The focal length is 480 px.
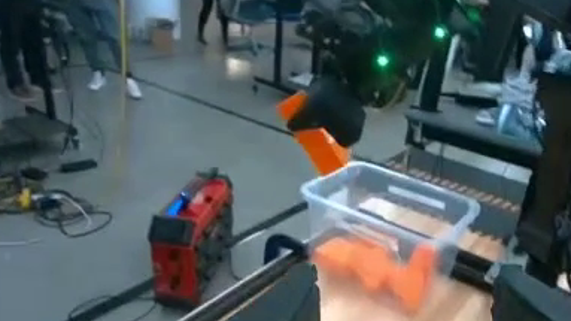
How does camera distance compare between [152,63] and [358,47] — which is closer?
[358,47]

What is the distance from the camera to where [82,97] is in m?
4.433

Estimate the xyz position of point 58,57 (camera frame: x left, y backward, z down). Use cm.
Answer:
(155.8, -373.7, -70.7)

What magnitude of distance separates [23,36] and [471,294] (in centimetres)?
345.0

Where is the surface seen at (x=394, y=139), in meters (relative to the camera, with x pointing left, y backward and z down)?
(-0.885, -3.852, -0.168)

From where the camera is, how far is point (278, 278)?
0.786m

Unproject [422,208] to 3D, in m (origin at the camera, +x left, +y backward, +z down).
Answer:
(-0.242, -0.825, 0.084)

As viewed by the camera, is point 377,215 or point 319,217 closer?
point 319,217

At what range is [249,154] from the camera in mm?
3526

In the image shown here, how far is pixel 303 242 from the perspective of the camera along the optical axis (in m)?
0.833

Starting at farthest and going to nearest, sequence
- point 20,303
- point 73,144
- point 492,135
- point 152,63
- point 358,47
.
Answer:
point 152,63, point 73,144, point 20,303, point 492,135, point 358,47

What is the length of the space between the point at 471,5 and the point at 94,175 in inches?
116.13

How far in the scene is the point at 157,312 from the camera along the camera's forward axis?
194.6 cm

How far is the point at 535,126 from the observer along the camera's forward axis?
1084mm

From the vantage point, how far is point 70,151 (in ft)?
11.108

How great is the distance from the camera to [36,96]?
3624 millimetres

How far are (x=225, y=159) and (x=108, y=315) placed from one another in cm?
162.8

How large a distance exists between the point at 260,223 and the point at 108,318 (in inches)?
36.85

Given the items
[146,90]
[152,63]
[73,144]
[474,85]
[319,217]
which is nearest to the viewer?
[319,217]

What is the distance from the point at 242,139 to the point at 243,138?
0.114 feet

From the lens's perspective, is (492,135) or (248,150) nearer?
(492,135)

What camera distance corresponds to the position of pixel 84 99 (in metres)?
4.395

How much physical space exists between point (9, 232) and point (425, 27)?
252.2 cm
